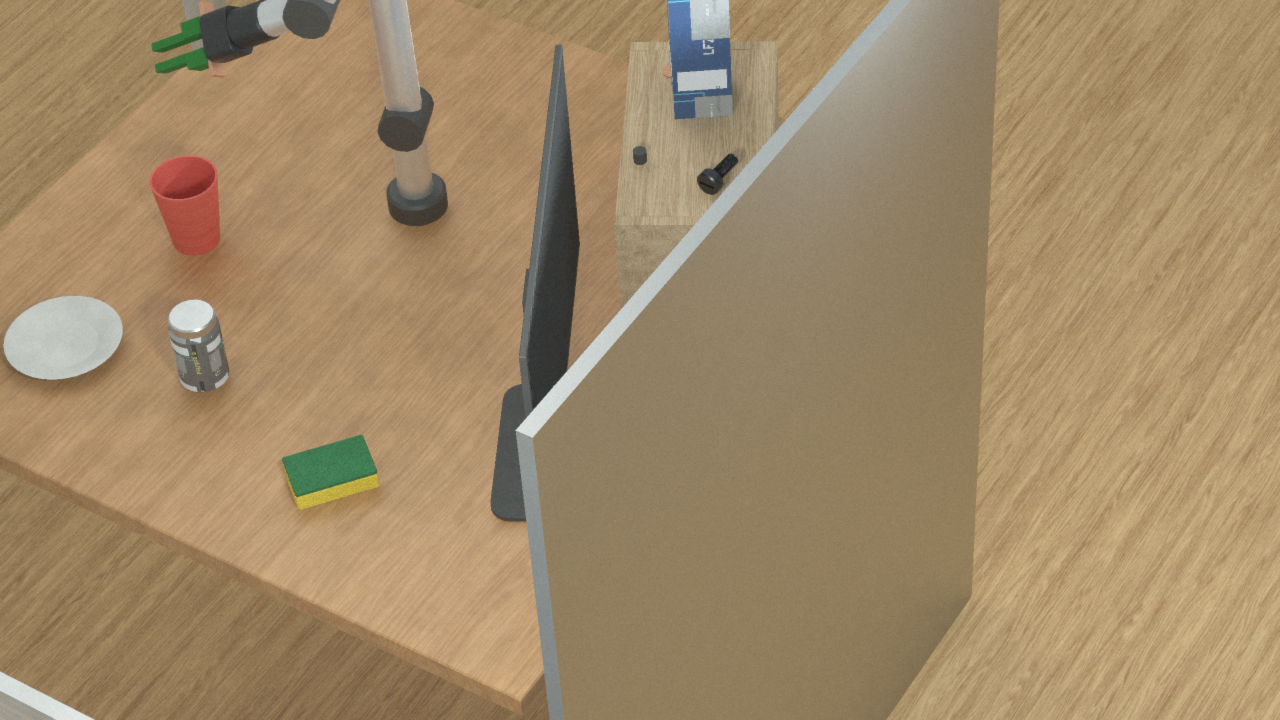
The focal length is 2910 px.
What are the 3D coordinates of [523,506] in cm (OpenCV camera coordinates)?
(-13.7, 17.2, 340.8)

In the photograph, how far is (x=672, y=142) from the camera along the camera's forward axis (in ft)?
11.509

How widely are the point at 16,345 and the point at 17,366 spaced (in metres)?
0.042

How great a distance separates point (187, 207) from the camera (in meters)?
3.685

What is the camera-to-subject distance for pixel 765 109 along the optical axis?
3.543m

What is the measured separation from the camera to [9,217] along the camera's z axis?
5.076 meters

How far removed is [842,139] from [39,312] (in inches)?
42.65

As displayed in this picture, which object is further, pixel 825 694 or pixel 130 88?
pixel 130 88

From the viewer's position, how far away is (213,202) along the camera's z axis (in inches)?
146.08

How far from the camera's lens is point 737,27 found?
17.537 feet

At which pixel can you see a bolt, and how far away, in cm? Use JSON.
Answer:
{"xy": [716, 175], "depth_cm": 342.0}

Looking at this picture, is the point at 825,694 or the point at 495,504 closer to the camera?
the point at 495,504

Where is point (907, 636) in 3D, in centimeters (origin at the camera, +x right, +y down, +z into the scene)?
(38.2, 39.5, 415.2)

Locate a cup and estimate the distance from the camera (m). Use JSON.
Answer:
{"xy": [188, 202], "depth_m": 3.678}

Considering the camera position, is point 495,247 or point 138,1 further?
point 138,1

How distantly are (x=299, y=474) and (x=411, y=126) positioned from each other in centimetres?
49.6

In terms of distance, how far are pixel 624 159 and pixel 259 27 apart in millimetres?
486

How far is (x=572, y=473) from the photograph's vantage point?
2.965 metres

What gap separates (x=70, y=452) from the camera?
352.1 centimetres
